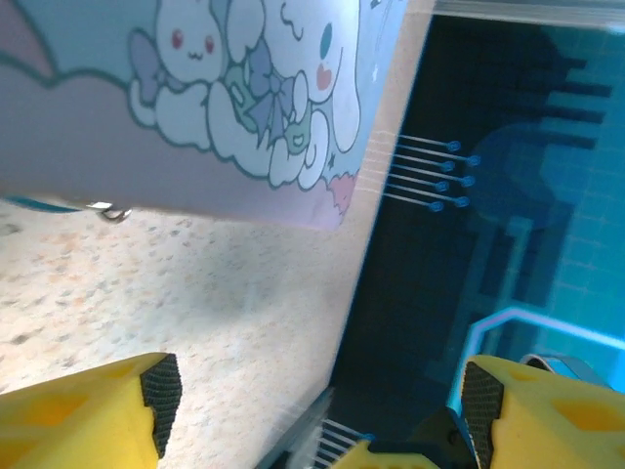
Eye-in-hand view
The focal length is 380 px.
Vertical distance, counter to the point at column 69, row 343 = 0.0 cm
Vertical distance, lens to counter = 11.2 cm
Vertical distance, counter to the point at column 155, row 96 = 7.4 cm
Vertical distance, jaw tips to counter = 9.3 cm
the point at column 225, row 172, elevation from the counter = 7.4 cm
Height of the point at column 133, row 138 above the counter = 7.4 cm
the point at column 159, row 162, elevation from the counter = 7.4 cm
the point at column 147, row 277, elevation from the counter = 0.0 cm
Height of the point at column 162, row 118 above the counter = 7.4 cm
